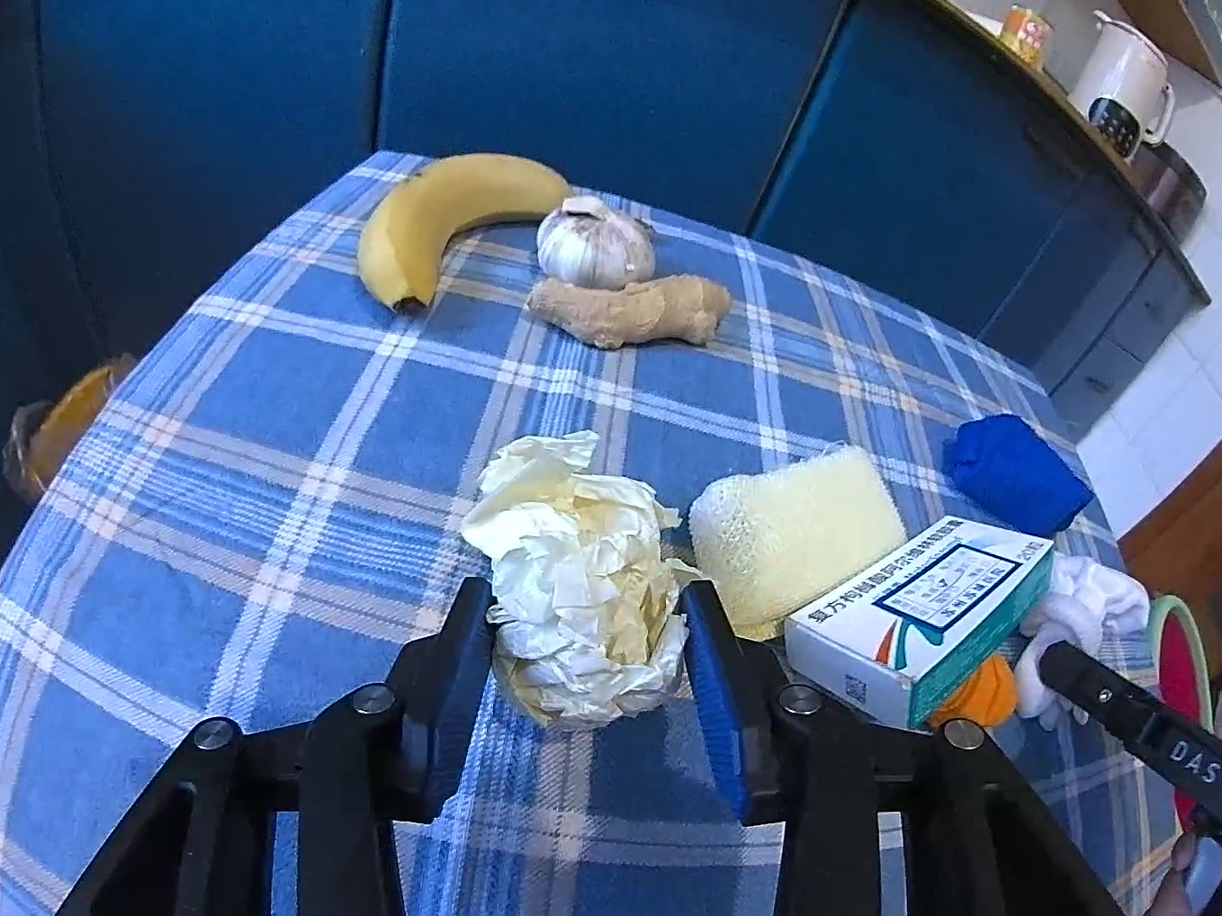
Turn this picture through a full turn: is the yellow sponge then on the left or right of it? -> right
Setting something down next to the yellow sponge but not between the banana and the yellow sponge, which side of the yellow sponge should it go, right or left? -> right
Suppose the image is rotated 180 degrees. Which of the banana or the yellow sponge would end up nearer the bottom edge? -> the banana
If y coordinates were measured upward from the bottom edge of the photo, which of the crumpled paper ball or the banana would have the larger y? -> the banana
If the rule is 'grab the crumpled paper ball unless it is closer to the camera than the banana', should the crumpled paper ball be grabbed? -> no
